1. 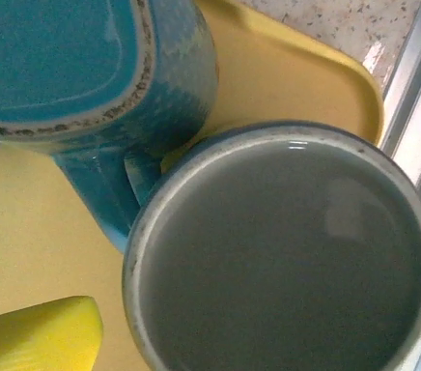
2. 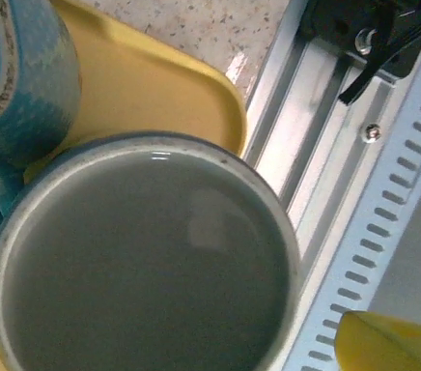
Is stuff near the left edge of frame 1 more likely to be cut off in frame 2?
yes
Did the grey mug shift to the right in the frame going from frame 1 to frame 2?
no
